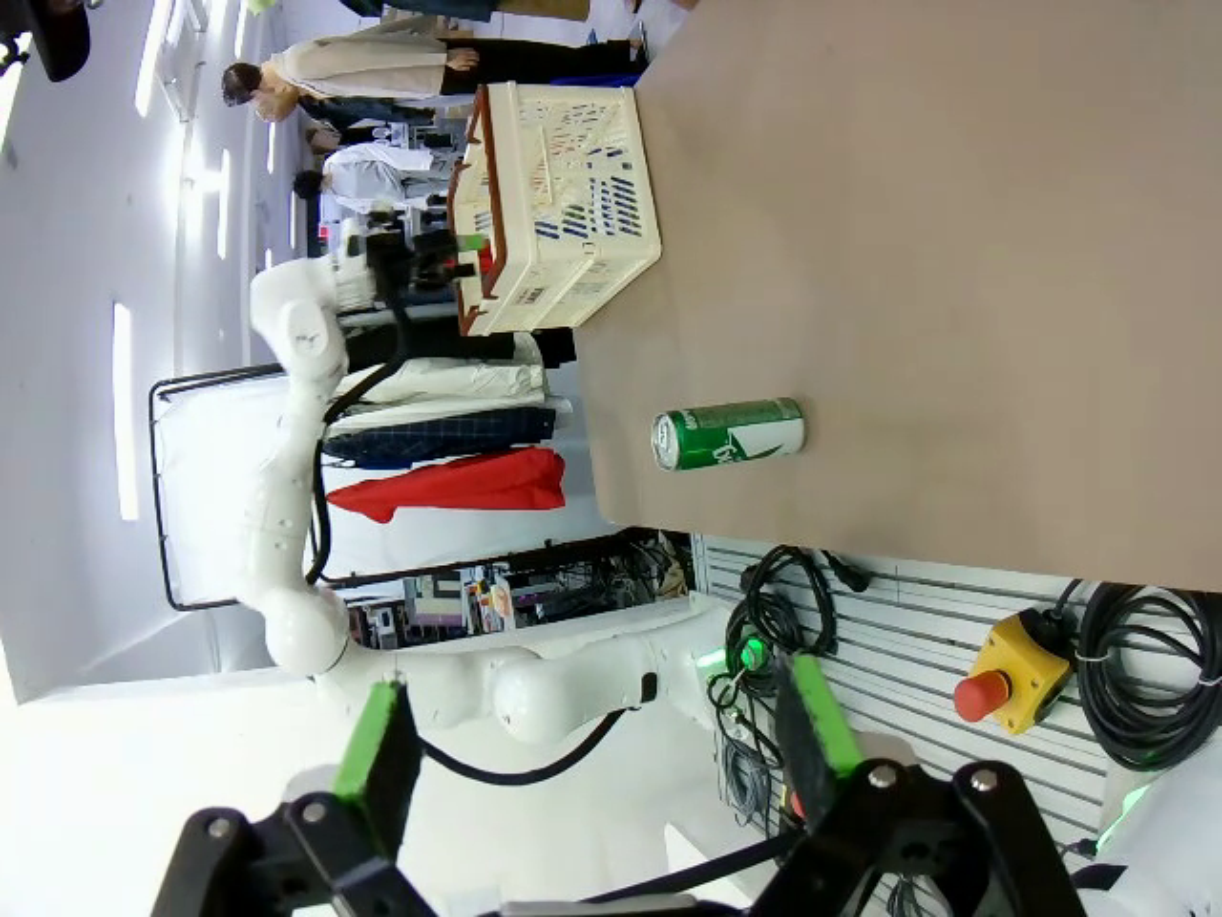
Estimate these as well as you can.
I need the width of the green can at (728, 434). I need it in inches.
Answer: approx. 1.9 in
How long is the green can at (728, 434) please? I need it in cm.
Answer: approx. 14.0 cm
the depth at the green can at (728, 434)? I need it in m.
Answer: approx. 0.569 m
